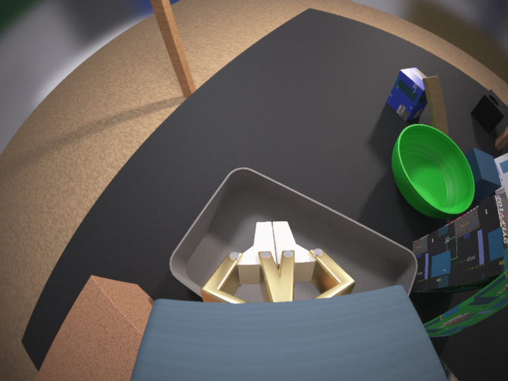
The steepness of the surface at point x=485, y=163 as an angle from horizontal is 0 deg.
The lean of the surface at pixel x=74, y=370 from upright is 90 deg.
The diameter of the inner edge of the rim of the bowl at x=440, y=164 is 12.3 cm.
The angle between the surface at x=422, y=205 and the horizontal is 83 deg.
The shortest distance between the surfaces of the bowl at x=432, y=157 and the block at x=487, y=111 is 24.0 cm.
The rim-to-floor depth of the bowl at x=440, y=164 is 4.2 cm.
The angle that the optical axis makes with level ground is 63 deg.
